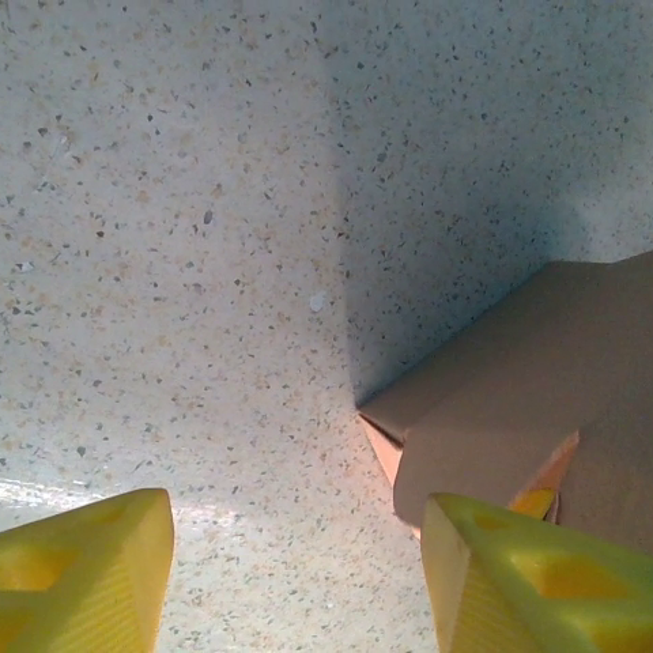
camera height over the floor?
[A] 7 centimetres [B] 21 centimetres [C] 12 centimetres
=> B
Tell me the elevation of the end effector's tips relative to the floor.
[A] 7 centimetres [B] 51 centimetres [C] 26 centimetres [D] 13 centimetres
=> D
